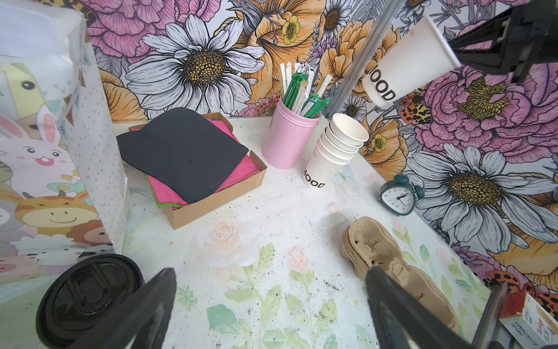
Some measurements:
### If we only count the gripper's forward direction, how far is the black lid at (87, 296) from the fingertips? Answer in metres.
0.065 m.

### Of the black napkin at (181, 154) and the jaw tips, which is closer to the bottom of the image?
The jaw tips.

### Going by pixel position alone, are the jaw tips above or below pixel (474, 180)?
Below.

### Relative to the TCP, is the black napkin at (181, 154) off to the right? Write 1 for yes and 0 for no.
0

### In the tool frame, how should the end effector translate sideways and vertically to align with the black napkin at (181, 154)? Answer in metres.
0.174 m to the left, 0.057 m down.

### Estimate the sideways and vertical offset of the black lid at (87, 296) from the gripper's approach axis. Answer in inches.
7.7 in to the left, 4.6 in down.

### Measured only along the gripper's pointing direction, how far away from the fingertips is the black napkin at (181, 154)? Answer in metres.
0.283 m.

